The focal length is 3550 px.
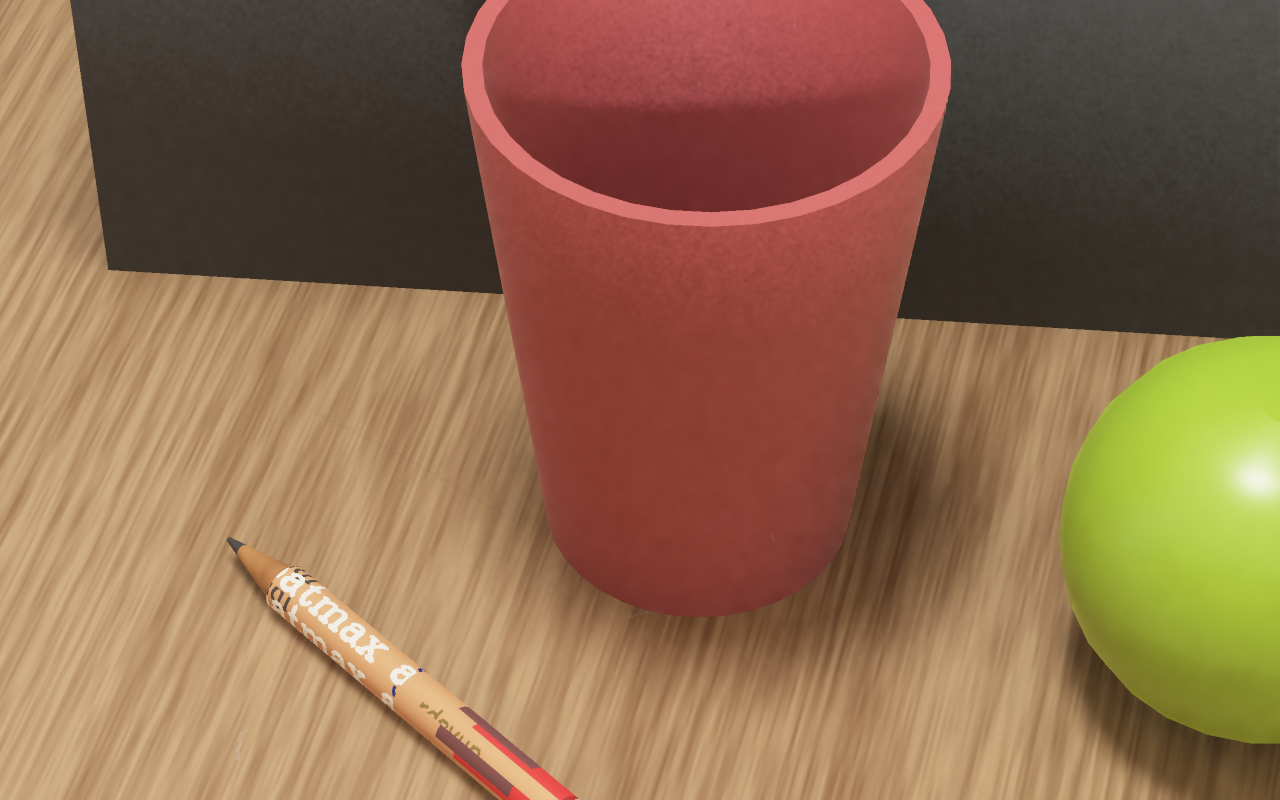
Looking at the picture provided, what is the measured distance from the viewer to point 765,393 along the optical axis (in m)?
0.520

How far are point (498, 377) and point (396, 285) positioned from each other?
0.094 feet

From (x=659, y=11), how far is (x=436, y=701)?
0.111m

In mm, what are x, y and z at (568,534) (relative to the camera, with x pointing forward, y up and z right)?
(562, -21, -11)

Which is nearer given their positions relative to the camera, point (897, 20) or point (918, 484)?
point (897, 20)

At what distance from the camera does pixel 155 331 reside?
60.8 centimetres

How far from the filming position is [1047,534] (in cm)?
57.4

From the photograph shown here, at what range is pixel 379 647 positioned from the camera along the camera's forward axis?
54.7cm

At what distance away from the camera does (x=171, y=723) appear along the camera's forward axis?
54.6 centimetres

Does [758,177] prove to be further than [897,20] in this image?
Yes

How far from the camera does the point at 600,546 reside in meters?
0.556

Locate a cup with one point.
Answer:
(694,318)

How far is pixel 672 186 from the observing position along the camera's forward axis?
22.27 inches

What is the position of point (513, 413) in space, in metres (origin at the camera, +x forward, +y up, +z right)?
(0.594, -0.002, -0.021)

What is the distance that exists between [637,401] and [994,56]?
0.092 m

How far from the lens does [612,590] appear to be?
56.3 cm

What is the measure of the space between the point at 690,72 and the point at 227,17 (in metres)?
0.079

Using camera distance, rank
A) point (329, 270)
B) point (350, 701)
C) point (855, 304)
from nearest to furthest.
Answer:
1. point (855, 304)
2. point (350, 701)
3. point (329, 270)
